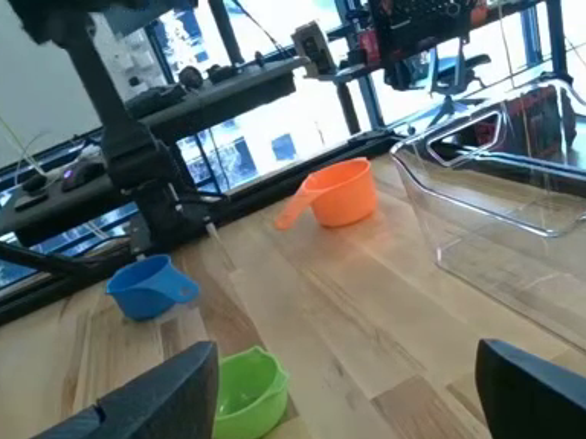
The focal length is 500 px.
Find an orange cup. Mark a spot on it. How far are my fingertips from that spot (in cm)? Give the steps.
Where the fingertips would meet: pixel (352, 360), depth: about 10.9 cm
Orange cup: pixel (338, 191), depth: about 56.3 cm
Ahead = object depth - fingertip depth = 56.3 - 10.9 = 45.4 cm
Right of the fingertips: about 2.8 cm
Down from the fingertips: about -11.6 cm
Distance = sqrt(ahead^2 + right^2 + down^2) = sqrt(45.4^2 + 2.8^2 + (-11.6)^2) = 46.9 cm
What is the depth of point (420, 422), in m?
0.30
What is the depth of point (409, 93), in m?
3.39
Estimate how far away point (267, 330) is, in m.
0.45
